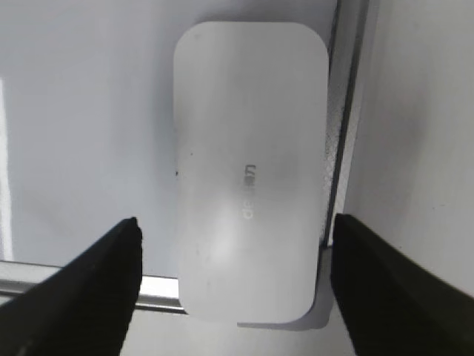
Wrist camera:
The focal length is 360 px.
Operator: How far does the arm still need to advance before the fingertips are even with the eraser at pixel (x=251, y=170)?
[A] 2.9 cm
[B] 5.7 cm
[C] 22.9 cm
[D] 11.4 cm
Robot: A
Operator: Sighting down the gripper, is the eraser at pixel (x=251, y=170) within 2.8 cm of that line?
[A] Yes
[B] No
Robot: A
